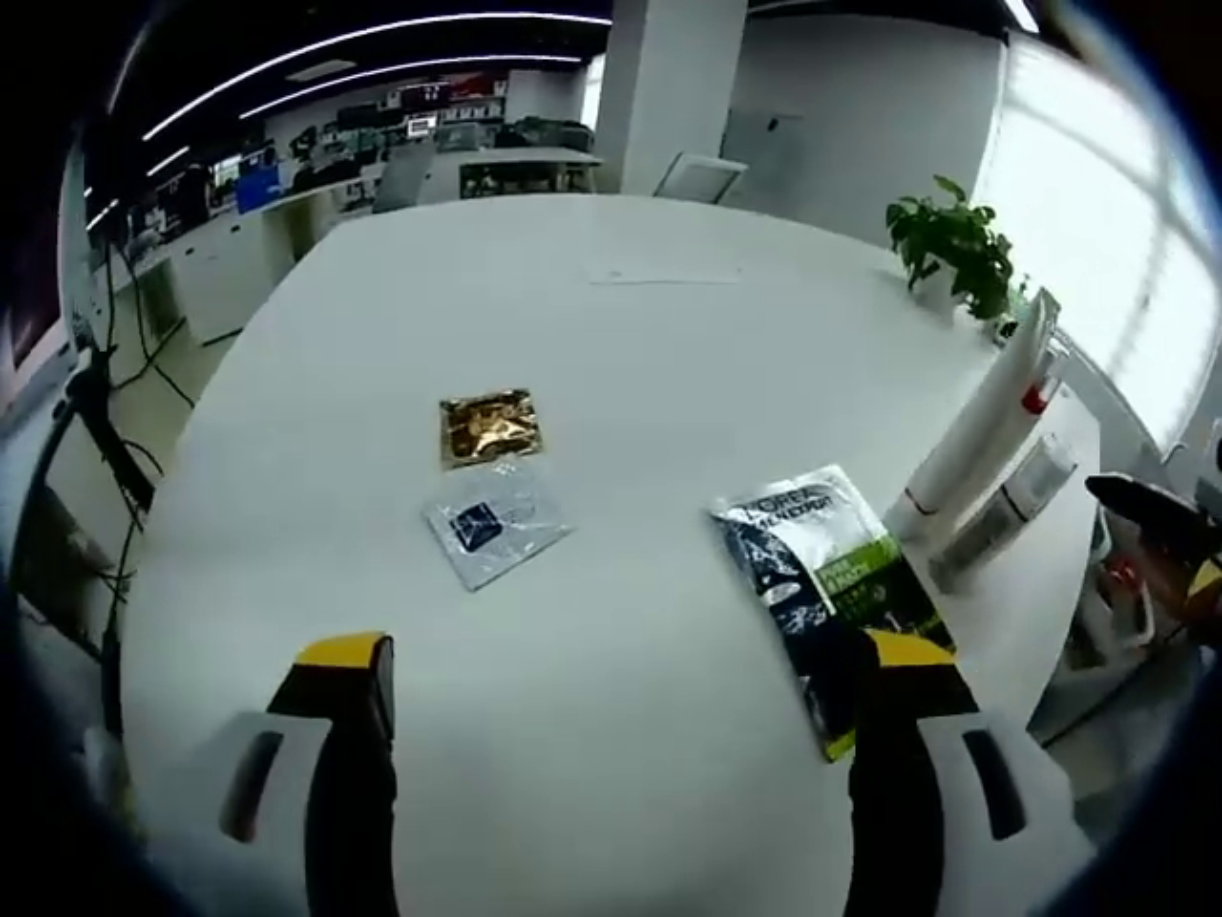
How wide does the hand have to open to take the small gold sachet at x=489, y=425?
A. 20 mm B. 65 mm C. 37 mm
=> B.
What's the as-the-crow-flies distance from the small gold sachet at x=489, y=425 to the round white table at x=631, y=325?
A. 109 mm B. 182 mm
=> B.
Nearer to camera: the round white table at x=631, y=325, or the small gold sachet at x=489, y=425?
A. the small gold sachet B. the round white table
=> A.
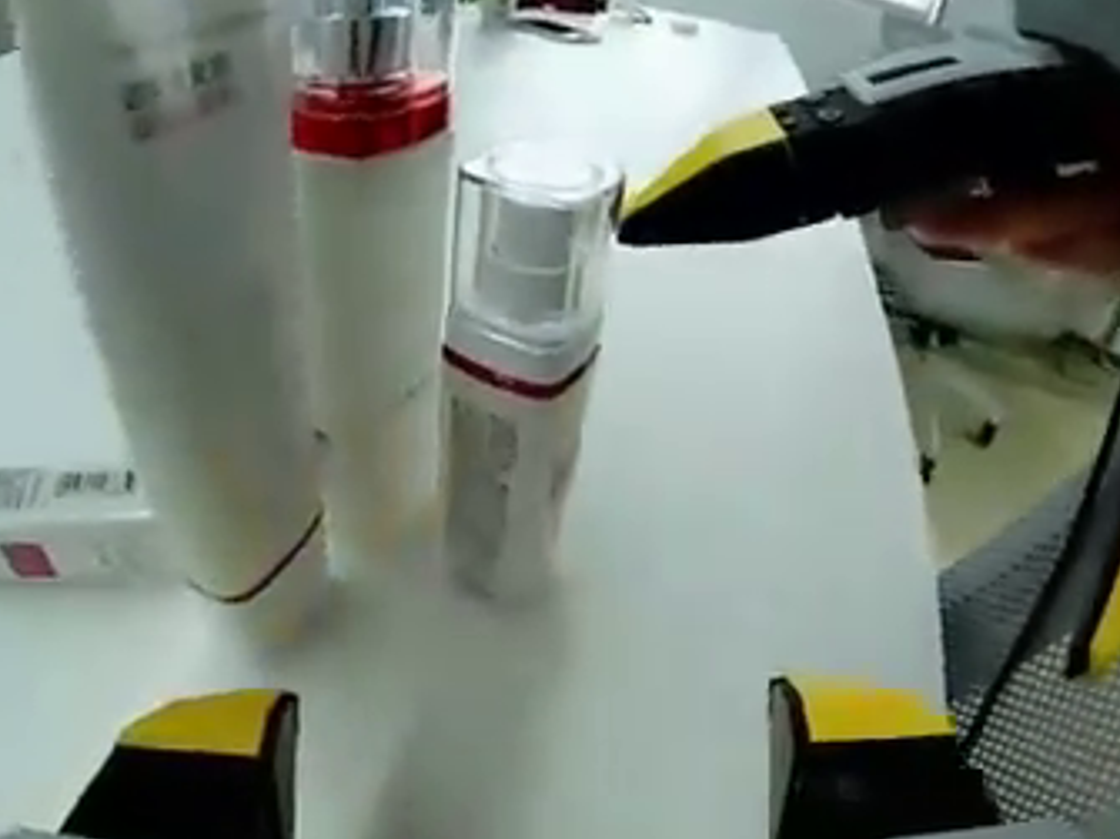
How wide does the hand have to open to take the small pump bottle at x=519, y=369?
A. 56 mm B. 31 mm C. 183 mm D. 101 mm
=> B.
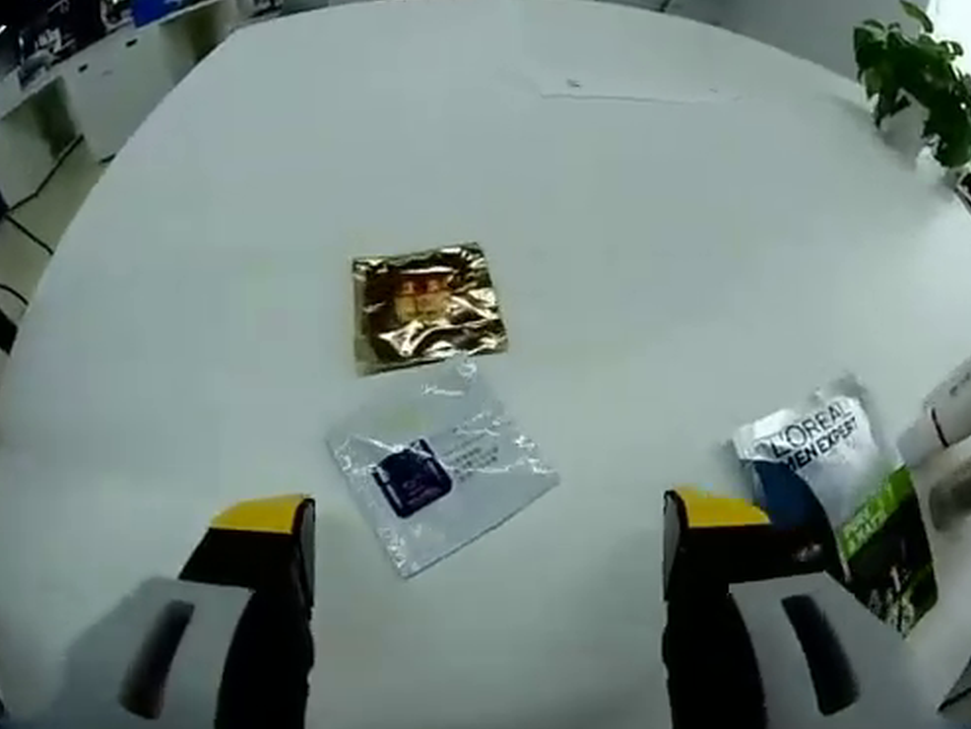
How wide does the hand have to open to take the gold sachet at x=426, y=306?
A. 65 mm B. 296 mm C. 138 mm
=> A.
